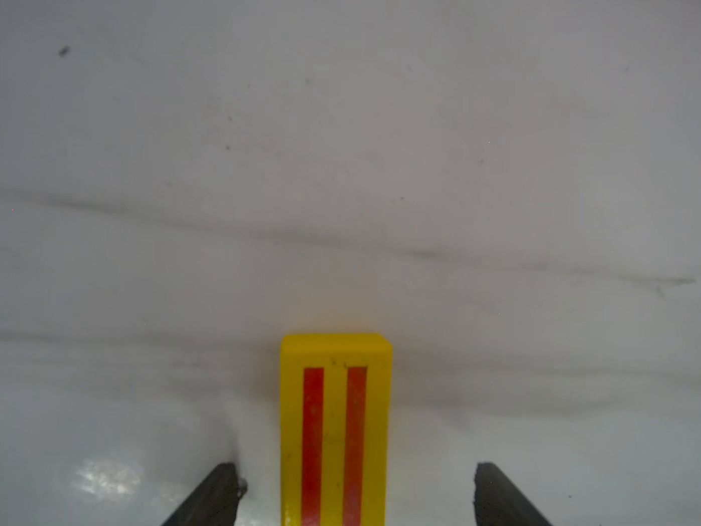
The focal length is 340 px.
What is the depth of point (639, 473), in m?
0.12
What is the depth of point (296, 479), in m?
0.09
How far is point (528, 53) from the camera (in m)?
0.10
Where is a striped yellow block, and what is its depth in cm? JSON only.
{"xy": [336, 369], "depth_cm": 8.4}
